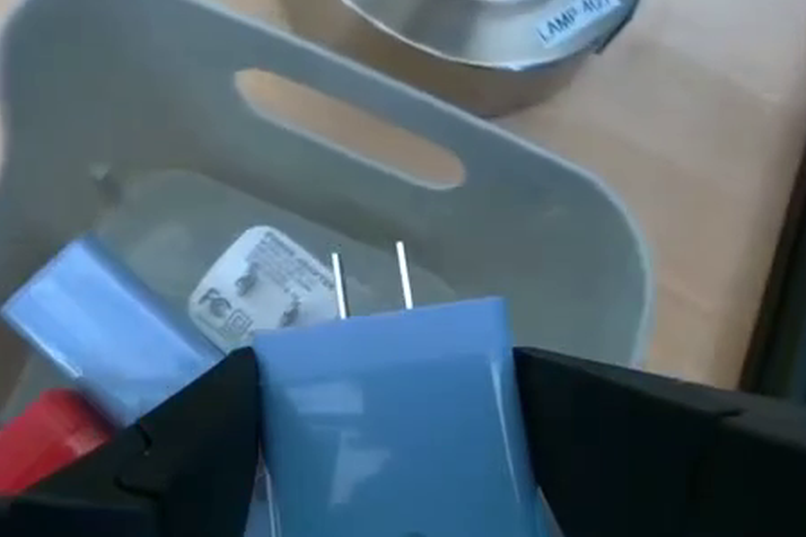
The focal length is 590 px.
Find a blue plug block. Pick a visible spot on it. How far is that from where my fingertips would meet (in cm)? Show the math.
Where the fingertips would meet: at (396, 376), depth ≈ 10.9 cm
Blue plug block: at (403, 487), depth ≈ 9.2 cm
Forward = object depth - fingertip depth = 9.2 - 10.9 = -1.7 cm
Right of the fingertips ≈ 0.0 cm
Down from the fingertips ≈ 1.5 cm
Straight-line distance = √(forward² + right² + down²) = √((-1.7)² + 0.0² + 1.5²) = 2.3 cm
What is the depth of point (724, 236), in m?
0.218
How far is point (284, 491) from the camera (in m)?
0.094
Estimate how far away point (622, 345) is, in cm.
11.8
